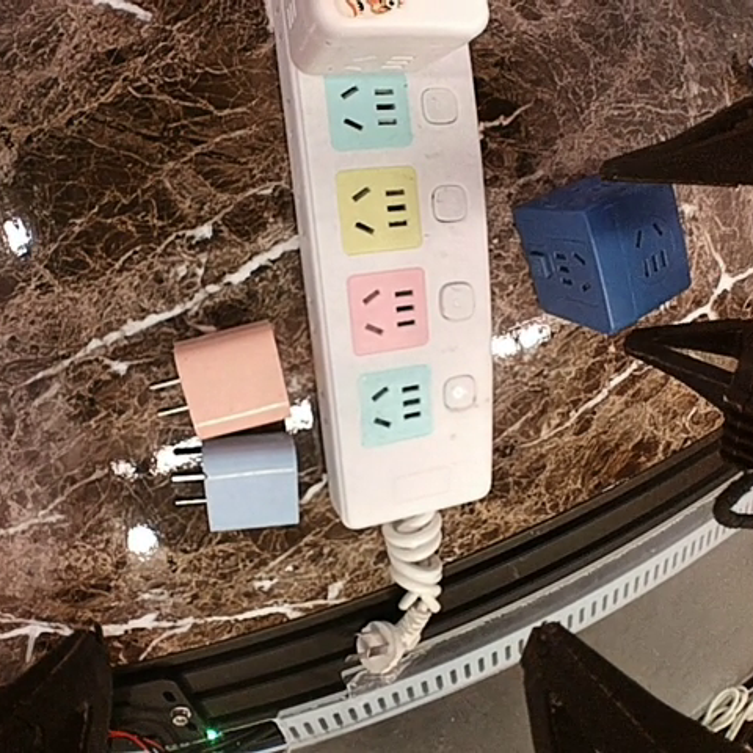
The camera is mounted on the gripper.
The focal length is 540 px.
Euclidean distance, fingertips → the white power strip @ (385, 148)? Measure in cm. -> It's 18.2 cm.
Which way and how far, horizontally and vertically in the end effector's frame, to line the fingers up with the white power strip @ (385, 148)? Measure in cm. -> The gripper should go 2.6 cm right and 8.9 cm up.
